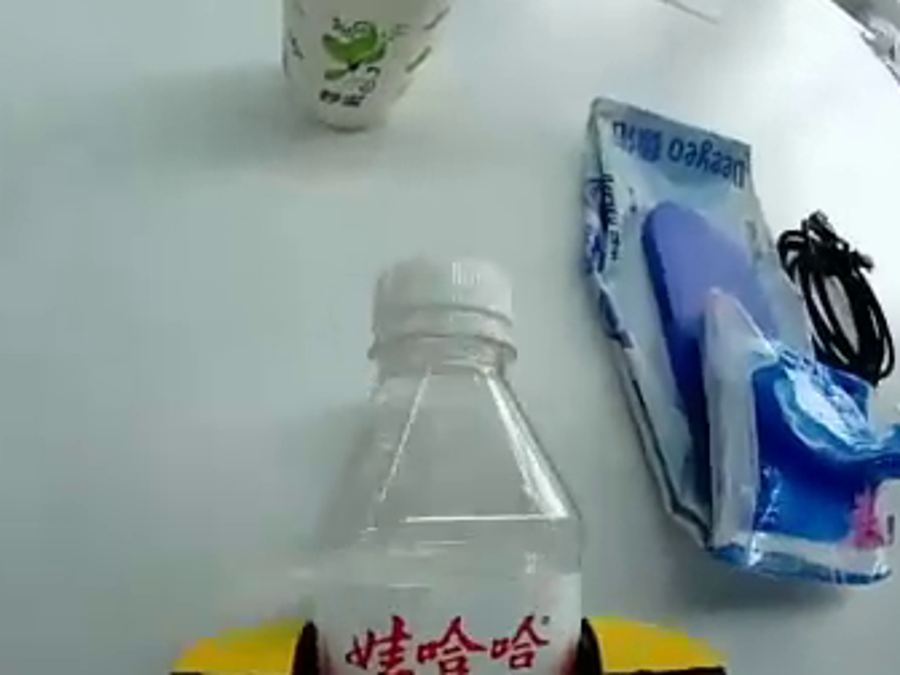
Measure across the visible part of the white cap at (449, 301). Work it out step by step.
True span: about 3.0 cm
Endpoints: (376, 301), (510, 301)
Span in pixels = 510 - 376 = 134 px
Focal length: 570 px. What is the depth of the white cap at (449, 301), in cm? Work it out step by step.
Distance = focal length * true span / span in pixels = 570 * 3.0 / 134 = 12.8 cm
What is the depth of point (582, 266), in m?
0.222
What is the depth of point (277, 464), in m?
0.156
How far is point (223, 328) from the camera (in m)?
0.166
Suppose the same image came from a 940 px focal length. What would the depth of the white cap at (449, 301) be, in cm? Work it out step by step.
Distance = focal length * true span / span in pixels = 940 * 3.0 / 134 = 21.0 cm
